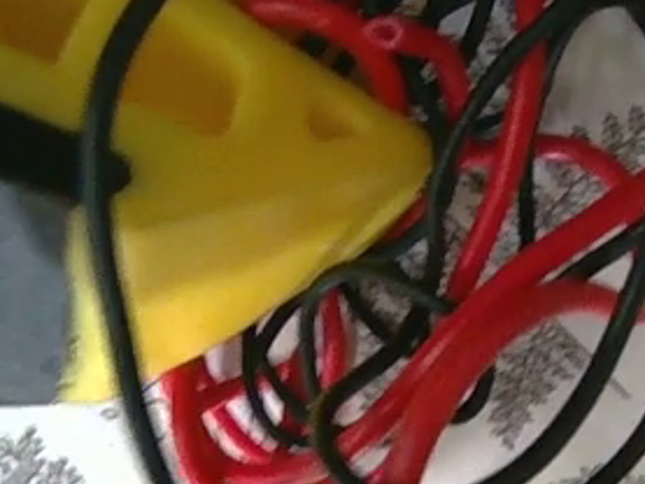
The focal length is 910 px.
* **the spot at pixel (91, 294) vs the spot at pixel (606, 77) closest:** the spot at pixel (91, 294)
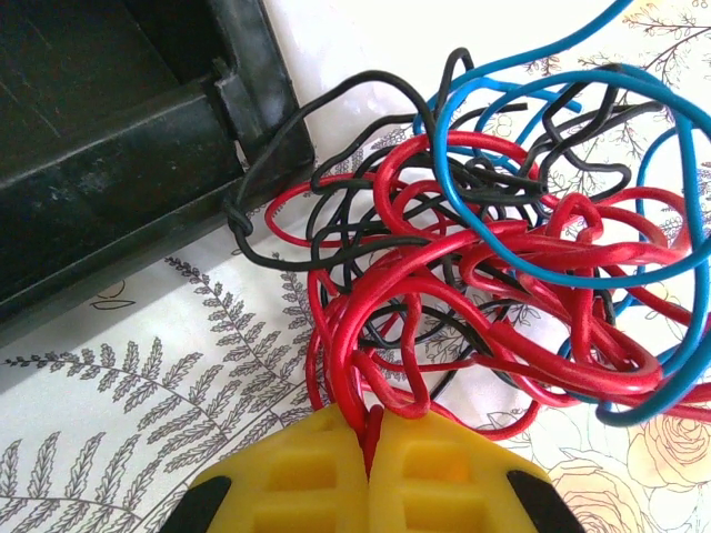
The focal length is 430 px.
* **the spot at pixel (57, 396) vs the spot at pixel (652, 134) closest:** the spot at pixel (57, 396)
